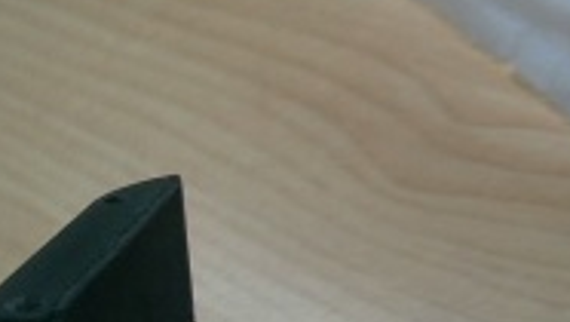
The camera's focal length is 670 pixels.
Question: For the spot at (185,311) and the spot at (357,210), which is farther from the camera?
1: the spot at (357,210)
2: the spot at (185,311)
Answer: 1

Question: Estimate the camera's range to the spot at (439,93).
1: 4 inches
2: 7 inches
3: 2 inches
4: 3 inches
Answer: 2

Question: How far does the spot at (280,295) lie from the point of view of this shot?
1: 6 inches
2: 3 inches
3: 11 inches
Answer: 1

